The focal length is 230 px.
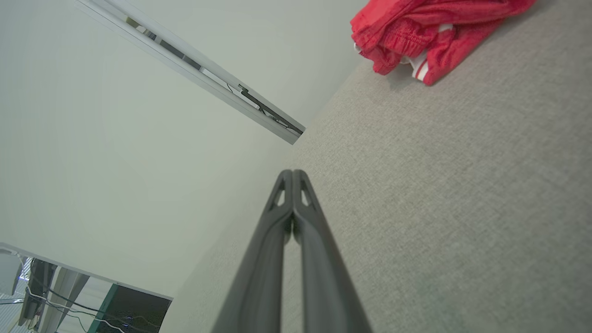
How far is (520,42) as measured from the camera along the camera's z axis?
0.165 meters

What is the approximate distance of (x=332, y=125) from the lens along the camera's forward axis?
1.126ft

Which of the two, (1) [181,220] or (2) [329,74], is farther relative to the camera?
(1) [181,220]

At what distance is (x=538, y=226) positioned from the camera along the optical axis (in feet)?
0.363

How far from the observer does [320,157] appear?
12.51 inches

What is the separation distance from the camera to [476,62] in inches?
7.39

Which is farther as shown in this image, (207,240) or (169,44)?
(207,240)

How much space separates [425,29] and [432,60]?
0.029m

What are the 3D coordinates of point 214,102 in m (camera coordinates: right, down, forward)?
(-0.252, -0.192, 0.699)

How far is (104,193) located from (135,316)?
3.574 feet

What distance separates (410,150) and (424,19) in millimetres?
114

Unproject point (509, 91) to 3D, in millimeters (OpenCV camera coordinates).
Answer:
(151, -51, 154)

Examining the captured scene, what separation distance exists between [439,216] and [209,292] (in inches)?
16.00

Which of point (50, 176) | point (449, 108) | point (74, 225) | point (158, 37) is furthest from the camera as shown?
point (74, 225)

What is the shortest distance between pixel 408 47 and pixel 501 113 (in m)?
0.099

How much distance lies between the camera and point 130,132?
0.713 m

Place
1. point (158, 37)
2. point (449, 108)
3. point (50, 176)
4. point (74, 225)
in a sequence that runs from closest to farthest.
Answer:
point (449, 108) → point (158, 37) → point (50, 176) → point (74, 225)

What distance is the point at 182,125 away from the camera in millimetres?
722

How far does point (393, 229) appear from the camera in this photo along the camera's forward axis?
17.4cm

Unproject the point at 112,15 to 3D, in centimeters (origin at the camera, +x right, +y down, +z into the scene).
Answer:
(-48.2, -39.1, 56.9)

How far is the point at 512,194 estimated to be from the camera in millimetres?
126

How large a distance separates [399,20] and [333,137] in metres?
0.155

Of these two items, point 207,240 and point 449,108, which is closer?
point 449,108
